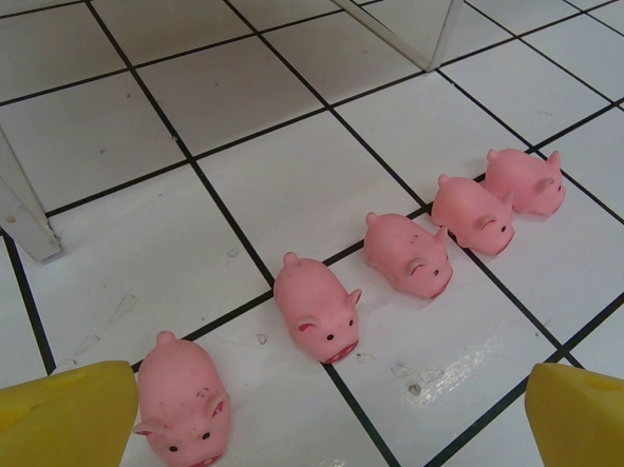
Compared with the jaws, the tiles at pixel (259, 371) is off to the left.
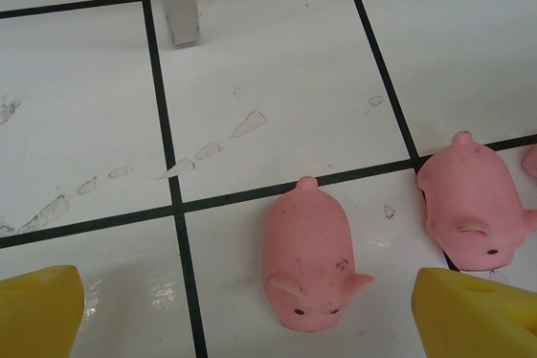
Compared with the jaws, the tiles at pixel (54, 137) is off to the left.
